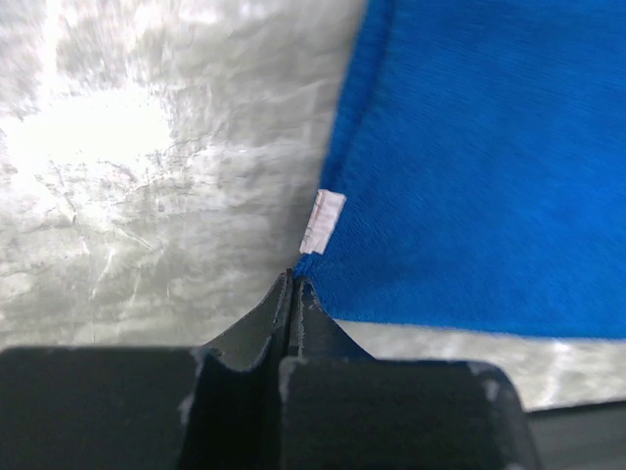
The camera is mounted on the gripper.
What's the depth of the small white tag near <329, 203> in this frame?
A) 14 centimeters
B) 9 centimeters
A
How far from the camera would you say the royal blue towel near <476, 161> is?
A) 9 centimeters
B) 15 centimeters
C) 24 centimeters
B
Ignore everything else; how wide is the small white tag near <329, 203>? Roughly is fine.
1 centimeter.
